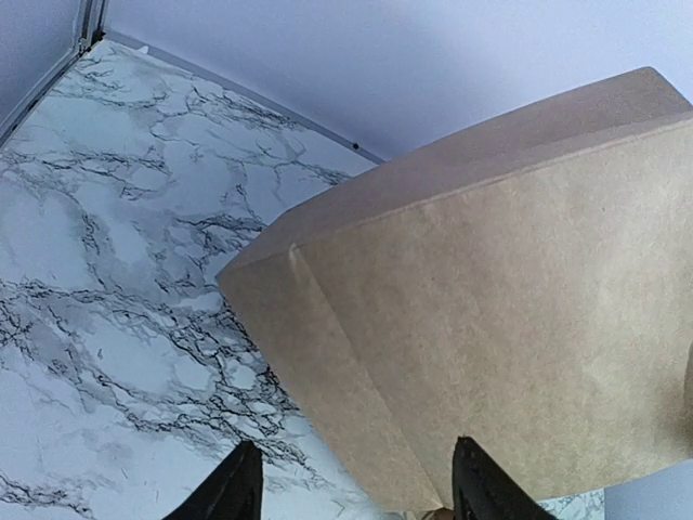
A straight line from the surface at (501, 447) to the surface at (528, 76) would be 45.3 centimeters long.
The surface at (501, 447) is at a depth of 18.9 centimeters.
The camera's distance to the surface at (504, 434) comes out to 18.3 centimeters.
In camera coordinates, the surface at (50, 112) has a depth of 26.2 centimeters.
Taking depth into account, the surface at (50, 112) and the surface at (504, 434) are 47.9 centimeters apart.
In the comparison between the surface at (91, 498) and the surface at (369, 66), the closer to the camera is the surface at (91, 498).
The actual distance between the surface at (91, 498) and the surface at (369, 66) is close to 53.5 centimeters.
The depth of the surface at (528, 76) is 41.0 centimeters.
